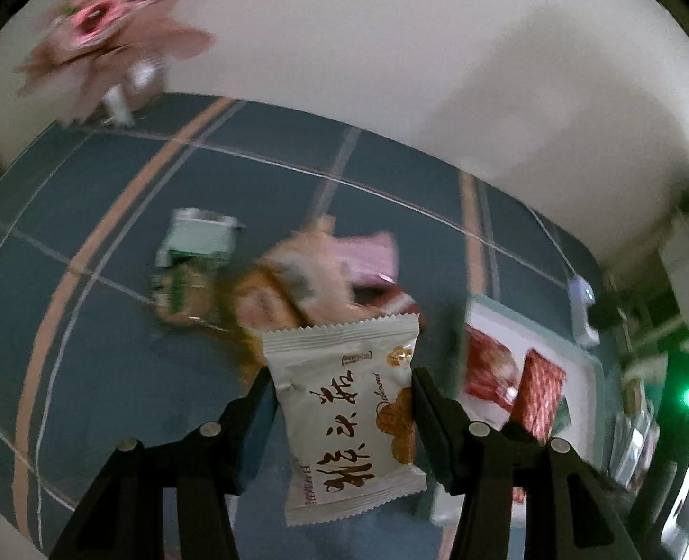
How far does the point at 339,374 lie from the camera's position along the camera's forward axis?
101 millimetres

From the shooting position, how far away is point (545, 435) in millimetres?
171

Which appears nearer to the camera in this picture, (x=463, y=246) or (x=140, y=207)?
(x=140, y=207)

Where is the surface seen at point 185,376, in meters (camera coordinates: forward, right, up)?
(0.201, -0.129, -0.076)

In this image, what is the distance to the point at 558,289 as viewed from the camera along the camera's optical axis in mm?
392

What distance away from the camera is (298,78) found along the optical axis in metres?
0.382

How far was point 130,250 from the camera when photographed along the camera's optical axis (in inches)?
9.33

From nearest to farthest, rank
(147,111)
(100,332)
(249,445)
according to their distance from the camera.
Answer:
(249,445) → (100,332) → (147,111)

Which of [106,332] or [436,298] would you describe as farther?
[436,298]

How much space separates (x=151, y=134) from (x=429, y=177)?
430 mm

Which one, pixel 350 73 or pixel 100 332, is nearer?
pixel 100 332

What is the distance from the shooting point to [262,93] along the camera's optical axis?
0.406 m

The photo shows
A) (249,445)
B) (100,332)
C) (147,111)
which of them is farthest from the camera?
(147,111)

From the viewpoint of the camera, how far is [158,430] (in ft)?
0.565

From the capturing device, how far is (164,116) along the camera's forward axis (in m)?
0.349

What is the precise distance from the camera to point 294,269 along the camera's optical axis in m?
0.207

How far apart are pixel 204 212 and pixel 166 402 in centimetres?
17.5

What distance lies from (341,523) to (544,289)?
0.418m

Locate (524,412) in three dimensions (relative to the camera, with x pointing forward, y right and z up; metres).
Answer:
(0.178, 0.142, -0.101)

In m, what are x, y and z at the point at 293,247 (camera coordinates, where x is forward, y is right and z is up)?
(0.214, -0.038, 0.024)

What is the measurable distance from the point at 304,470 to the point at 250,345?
4.95 inches

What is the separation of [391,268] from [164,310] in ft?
0.677

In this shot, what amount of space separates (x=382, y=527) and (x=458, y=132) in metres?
0.533
